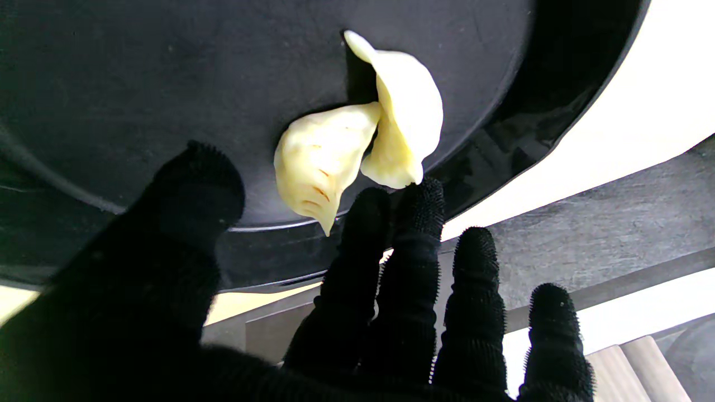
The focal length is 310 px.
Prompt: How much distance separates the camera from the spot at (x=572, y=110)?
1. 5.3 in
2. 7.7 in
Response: 1

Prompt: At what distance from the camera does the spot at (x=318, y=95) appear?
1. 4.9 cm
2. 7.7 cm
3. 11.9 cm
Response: 3

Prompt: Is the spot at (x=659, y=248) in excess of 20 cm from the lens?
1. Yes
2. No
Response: 1

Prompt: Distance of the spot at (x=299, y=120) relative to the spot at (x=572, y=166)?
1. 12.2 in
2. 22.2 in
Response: 1

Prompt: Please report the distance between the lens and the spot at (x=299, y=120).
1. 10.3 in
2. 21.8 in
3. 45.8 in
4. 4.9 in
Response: 4

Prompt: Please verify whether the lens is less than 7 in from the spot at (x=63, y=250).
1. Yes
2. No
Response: 1

